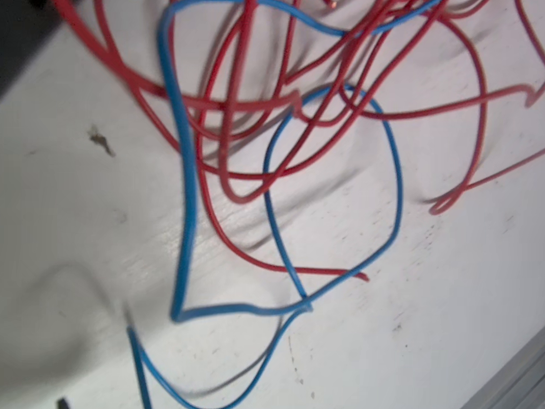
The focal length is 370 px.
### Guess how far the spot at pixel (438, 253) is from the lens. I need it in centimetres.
18.8 centimetres.

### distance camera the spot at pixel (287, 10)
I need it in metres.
0.102 metres.

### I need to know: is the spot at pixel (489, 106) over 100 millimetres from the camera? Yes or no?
Yes.

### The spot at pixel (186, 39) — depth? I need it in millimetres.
96 millimetres.

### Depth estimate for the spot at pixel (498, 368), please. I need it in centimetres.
27.0 centimetres.

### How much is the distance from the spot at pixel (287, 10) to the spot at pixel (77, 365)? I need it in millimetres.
108 millimetres.

